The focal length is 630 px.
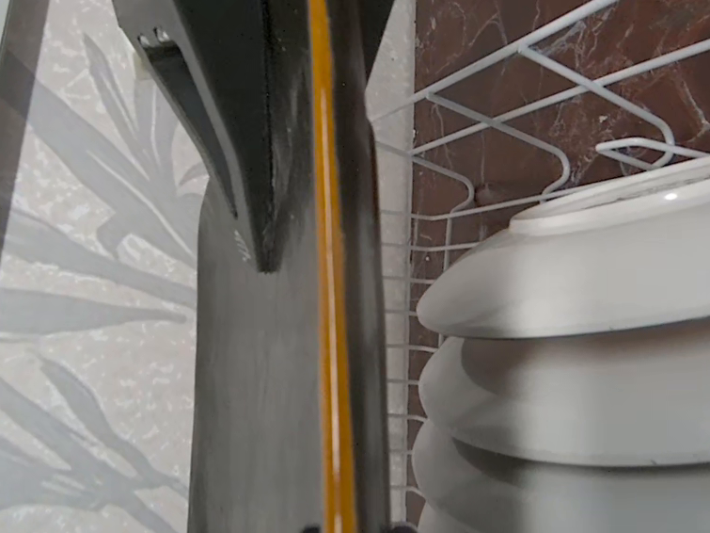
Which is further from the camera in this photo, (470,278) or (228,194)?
(470,278)

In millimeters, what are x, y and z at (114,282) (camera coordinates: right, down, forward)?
(-201, 10, 536)

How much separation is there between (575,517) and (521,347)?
0.139ft

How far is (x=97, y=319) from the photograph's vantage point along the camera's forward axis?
0.53 metres

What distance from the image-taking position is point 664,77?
360 mm

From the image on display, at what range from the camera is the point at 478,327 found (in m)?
0.20

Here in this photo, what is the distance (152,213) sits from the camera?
557 millimetres

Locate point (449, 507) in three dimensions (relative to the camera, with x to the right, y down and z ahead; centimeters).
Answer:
(2.9, 6.7, 19.9)

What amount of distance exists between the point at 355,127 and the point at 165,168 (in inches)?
20.43

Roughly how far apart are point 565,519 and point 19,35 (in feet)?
1.80

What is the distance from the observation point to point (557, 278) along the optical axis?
7.02 inches

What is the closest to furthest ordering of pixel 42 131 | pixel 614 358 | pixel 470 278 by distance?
pixel 614 358
pixel 470 278
pixel 42 131

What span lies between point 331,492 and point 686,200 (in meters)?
0.15

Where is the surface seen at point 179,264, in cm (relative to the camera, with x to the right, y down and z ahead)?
(-15.4, -0.4, 56.0)

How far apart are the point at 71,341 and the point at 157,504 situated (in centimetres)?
14.0

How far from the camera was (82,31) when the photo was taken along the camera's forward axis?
54.9 cm

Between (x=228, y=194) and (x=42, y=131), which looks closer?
(x=228, y=194)

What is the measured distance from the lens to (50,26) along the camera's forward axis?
53.7 cm

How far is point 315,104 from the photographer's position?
0.08 m

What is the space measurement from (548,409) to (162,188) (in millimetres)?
459

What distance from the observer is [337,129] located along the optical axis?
0.257ft

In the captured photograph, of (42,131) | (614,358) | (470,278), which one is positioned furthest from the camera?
(42,131)
